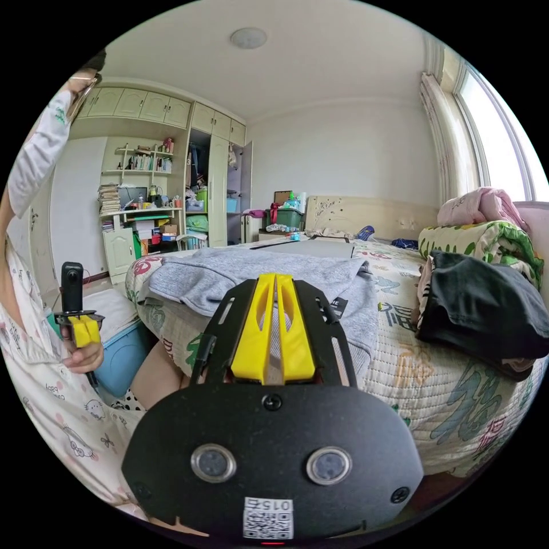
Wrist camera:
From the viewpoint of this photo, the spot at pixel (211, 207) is 3.1 meters away.
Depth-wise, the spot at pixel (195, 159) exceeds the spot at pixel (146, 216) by 0.4 meters.
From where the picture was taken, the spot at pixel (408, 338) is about 0.2 meters away.
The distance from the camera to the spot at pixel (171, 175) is 2.5 meters.
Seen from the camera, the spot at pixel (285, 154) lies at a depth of 2.9 meters.
